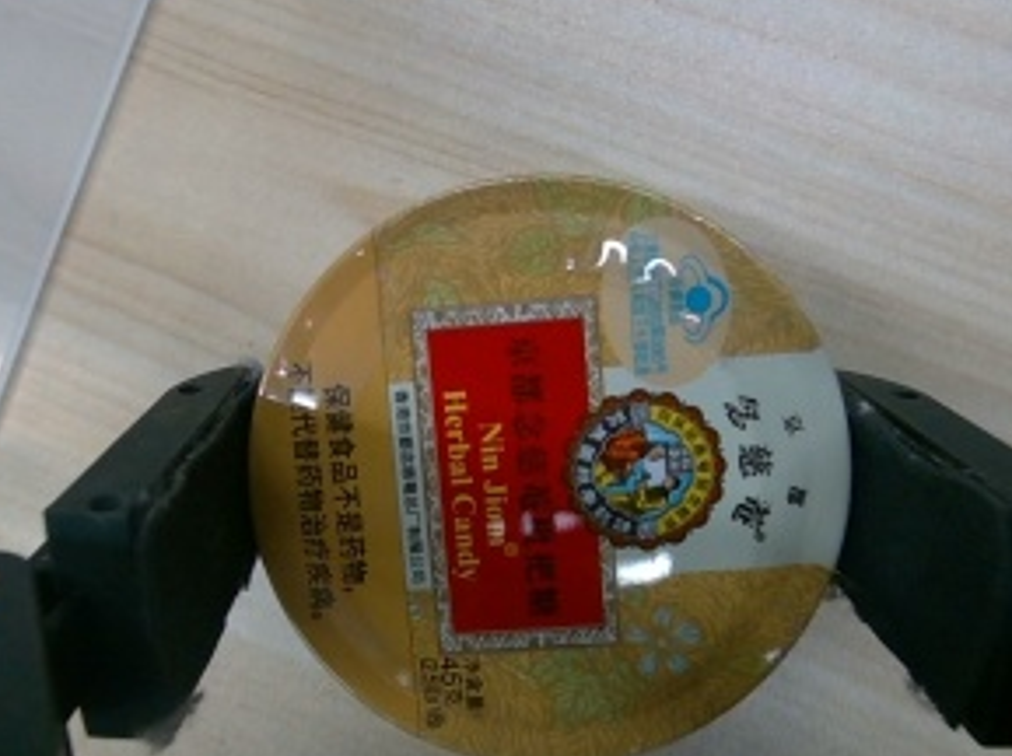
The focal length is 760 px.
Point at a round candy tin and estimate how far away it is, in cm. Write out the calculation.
Location: (555, 453)
Opposite edges: (253, 470), (845, 470)
Size in the image = 845 - 253 = 592 px
Actual size ≈ 5.9 cm
Depth = focal length × actual size / size in the image = 760 × 5.9 / 592 = 7.6 cm
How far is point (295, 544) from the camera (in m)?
0.08
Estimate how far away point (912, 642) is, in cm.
7.4
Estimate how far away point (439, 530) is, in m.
0.08
